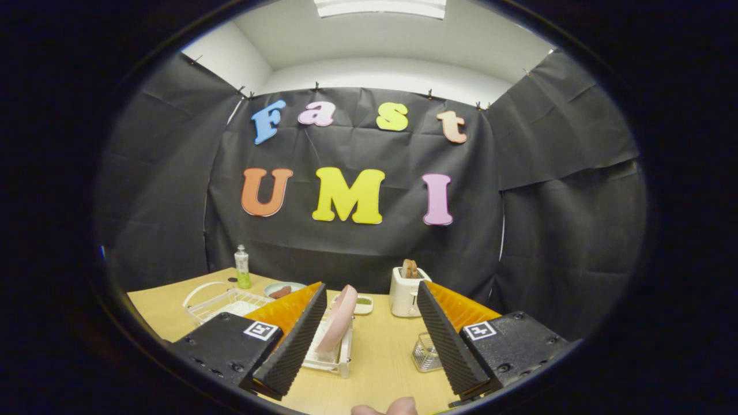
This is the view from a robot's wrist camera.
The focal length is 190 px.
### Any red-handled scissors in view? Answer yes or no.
No.

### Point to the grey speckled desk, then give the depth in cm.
No grey speckled desk visible.

### How far away from the viewer does the point at <289, 116> sit, in cm? Digits only.
90.3

